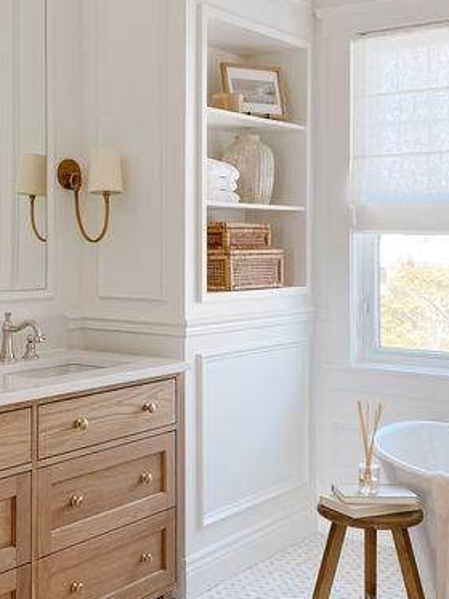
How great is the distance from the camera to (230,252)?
139 inches

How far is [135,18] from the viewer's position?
3.28 m

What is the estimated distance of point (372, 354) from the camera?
4104mm

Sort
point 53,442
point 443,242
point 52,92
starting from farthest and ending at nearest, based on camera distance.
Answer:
point 443,242
point 52,92
point 53,442

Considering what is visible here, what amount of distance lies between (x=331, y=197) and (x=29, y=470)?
208cm

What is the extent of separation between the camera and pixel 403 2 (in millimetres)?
3841

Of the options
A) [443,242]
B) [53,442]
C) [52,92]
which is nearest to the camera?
[53,442]

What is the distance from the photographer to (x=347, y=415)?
4.08 m

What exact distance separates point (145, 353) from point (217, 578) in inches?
35.9

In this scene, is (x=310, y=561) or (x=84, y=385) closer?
(x=84, y=385)

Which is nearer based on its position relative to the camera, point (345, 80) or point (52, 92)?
point (52, 92)

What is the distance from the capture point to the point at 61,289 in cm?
340

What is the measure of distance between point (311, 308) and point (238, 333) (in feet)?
2.10

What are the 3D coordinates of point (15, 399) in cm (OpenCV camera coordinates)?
(-58, 28, 246)

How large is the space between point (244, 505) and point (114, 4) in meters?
2.01

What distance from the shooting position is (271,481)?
3820mm

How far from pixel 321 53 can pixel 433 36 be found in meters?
0.50

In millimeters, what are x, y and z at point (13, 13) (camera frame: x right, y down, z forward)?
(-752, -1023, 3143)

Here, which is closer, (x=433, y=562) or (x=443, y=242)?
(x=433, y=562)

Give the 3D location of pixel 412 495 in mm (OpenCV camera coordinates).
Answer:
(572, 599, 2831)

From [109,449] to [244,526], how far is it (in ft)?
3.32

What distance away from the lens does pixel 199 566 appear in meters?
3.36

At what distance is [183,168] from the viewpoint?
3.22 meters
